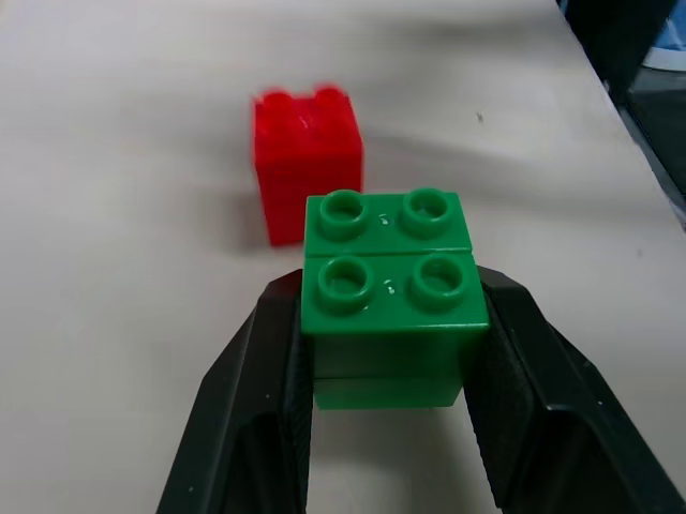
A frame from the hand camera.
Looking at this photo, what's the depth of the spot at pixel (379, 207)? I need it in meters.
approx. 0.089 m
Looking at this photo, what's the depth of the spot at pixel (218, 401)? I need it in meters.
approx. 0.063 m
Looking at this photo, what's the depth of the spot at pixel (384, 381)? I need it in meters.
approx. 0.086 m
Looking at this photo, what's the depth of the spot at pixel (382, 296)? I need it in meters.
approx. 0.074 m
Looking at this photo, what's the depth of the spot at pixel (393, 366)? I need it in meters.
approx. 0.081 m
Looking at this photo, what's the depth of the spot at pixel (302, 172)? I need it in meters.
approx. 0.118 m
